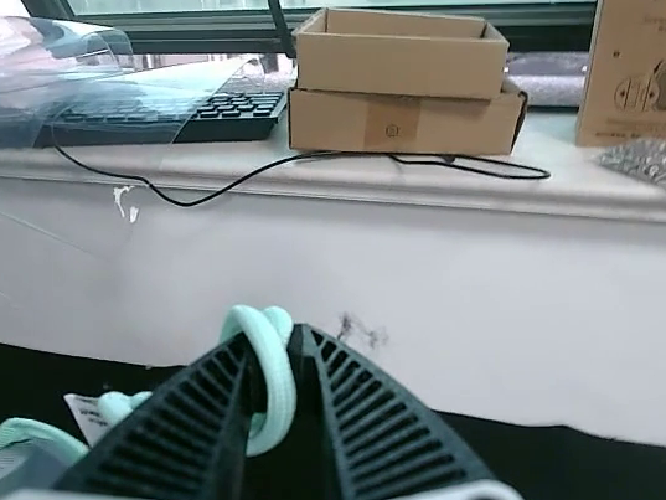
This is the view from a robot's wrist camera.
1. nearer the camera? point (440, 438) or point (315, 205)
A. point (315, 205)
B. point (440, 438)
B
2. Which one is closer to the lens, point (249, 287) or point (258, 4), in this image?
A. point (258, 4)
B. point (249, 287)
B
3. How far does the camera sit from point (304, 153)?
A. 23.4 cm
B. 44.3 cm
C. 84.1 cm
D. 12.3 cm
B
4. What's the depth of point (359, 159) in this frame?
A. 72.7 cm
B. 120.9 cm
C. 43.8 cm
C
5. Distance of point (118, 165) from the lens?
A. 45.9 cm
B. 112.1 cm
C. 71.8 cm
D. 29.4 cm
A
6. Between point (440, 438) and point (258, 4), how far is it?
A. 65.2 cm
B. 100.9 cm
A
